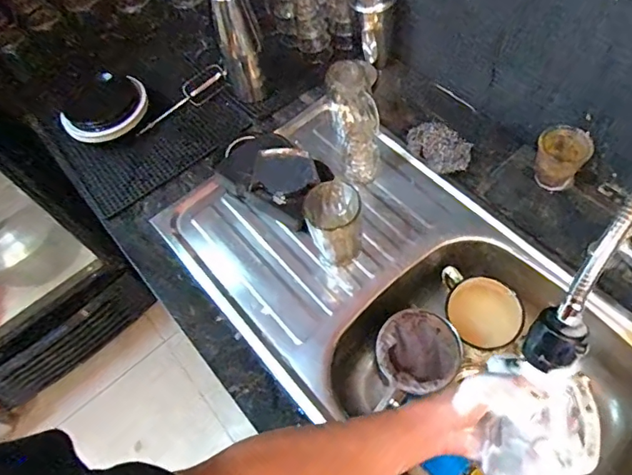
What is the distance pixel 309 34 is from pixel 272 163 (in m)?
0.30

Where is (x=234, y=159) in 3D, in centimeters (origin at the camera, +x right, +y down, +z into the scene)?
(-13.6, -13.1, 82.8)

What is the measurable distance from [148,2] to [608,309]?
3.189ft

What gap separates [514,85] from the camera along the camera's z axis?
76.6cm

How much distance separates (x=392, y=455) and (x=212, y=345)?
320mm

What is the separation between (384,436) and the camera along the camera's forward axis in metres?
0.47

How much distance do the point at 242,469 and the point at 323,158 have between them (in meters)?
0.59

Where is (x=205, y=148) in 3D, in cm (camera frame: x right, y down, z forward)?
(-20.6, -16.7, 93.0)

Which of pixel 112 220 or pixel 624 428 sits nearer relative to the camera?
pixel 624 428

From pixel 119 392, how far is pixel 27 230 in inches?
23.50

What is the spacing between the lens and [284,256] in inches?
30.34

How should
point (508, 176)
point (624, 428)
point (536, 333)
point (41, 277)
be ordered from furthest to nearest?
point (41, 277)
point (508, 176)
point (624, 428)
point (536, 333)

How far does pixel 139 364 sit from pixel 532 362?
1.43 m

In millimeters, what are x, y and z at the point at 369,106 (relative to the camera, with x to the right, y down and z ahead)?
(89, -217, 804)

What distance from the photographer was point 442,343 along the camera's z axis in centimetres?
68.5

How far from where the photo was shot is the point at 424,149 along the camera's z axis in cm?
77.8

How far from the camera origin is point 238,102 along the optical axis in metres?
0.93

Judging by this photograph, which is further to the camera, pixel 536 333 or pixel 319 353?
pixel 319 353

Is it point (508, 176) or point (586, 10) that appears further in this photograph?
point (508, 176)

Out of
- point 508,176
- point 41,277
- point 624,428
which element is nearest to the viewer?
point 624,428

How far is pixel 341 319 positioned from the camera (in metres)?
0.69

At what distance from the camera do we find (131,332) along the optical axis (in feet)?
5.29

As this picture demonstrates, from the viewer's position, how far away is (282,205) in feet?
2.55
